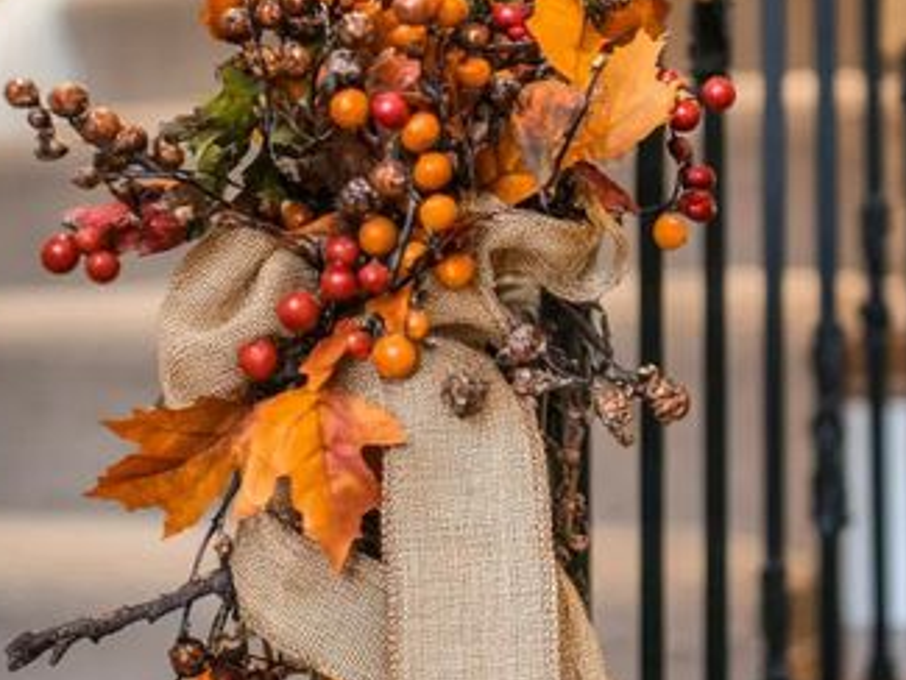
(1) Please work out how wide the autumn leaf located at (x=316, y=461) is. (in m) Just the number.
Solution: 0.08
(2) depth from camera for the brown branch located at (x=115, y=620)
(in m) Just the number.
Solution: 1.43
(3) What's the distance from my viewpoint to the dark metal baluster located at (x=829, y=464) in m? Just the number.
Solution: 2.12
